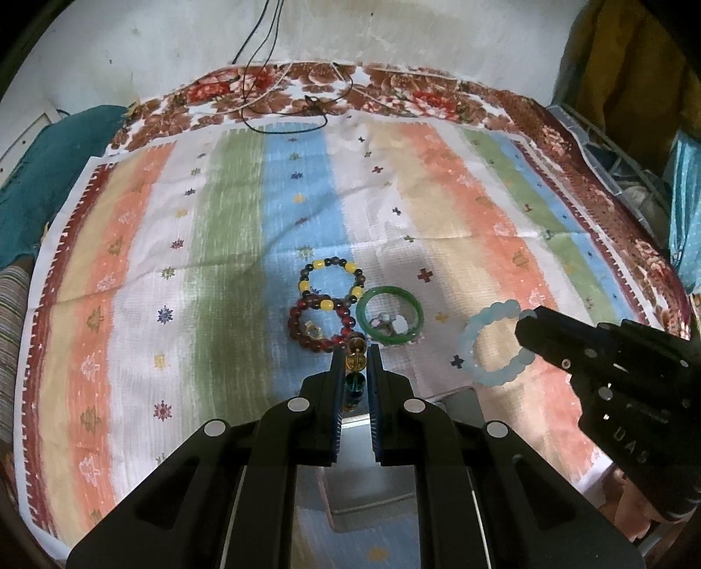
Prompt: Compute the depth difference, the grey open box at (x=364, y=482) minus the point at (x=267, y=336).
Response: Looks like -6.9 cm.

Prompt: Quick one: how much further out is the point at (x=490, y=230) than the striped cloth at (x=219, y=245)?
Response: I'd say 7.5 cm.

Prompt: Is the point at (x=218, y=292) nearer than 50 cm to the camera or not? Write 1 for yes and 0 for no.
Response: 1

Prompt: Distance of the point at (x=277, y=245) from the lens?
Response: That's 33.5 cm.

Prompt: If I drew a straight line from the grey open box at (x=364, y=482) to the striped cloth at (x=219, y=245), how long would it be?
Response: Estimated: 32.9 cm.

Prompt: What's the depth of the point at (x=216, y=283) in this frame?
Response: It's 29.8 cm away.

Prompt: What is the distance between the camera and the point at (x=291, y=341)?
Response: Its depth is about 27.6 cm.

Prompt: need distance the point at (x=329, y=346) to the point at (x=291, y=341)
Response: I get 4.1 cm.

